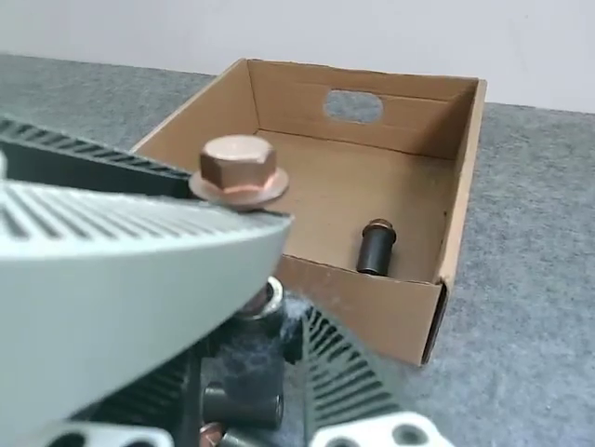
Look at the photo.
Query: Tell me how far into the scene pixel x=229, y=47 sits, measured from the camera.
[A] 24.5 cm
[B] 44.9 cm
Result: [B] 44.9 cm
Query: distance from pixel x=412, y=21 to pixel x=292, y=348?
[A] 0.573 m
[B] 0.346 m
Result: [B] 0.346 m
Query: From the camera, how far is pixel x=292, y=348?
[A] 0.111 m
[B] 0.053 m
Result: [A] 0.111 m
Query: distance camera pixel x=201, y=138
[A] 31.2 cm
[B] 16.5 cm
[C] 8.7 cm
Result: [A] 31.2 cm
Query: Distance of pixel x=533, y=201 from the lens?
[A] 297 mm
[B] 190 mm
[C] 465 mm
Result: [A] 297 mm
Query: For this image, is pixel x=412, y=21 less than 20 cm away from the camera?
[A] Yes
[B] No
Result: [B] No
